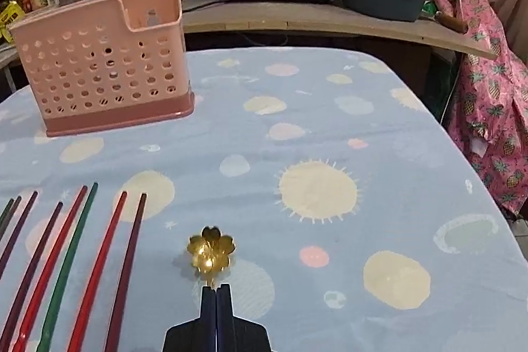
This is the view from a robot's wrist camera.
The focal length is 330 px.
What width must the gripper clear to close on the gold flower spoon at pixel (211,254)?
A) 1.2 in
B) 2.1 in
A)
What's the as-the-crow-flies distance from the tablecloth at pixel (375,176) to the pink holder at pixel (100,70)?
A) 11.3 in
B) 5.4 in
A)
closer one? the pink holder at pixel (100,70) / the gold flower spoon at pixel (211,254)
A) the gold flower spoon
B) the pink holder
A)
